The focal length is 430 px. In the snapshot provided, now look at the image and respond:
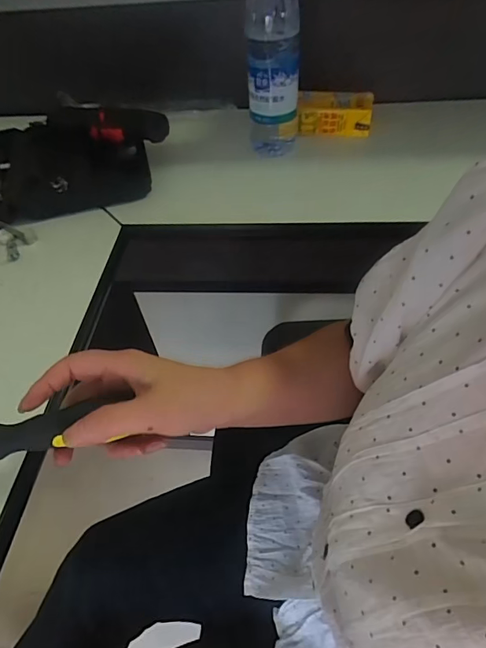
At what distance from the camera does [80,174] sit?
0.550 meters

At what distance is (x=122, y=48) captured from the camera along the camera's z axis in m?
0.630

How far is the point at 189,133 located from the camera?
0.652 meters

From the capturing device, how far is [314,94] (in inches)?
23.41

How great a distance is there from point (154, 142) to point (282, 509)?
1.538 ft

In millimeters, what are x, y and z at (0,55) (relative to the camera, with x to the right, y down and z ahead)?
(-379, -420, 665)

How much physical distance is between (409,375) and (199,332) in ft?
1.450

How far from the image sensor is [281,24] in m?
0.491

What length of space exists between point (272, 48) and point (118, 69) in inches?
12.17

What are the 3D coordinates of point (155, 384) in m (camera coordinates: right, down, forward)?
(-0.056, 0.038, 0.269)

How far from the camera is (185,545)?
484mm

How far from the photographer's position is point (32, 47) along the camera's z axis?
64.2 centimetres

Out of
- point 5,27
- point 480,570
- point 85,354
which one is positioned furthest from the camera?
point 5,27

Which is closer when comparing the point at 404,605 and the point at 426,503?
the point at 404,605

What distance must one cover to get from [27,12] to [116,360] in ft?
1.931

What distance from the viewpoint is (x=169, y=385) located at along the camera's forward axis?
271 mm

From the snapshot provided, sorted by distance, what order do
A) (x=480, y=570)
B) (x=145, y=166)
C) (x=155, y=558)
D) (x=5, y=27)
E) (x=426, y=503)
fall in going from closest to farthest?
1. (x=480, y=570)
2. (x=426, y=503)
3. (x=155, y=558)
4. (x=145, y=166)
5. (x=5, y=27)

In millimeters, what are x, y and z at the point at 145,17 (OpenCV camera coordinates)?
(-132, -415, 576)

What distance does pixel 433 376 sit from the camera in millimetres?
256

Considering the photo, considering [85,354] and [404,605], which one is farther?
[85,354]

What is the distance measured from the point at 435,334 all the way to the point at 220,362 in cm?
46.9

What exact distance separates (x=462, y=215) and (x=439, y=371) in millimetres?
94
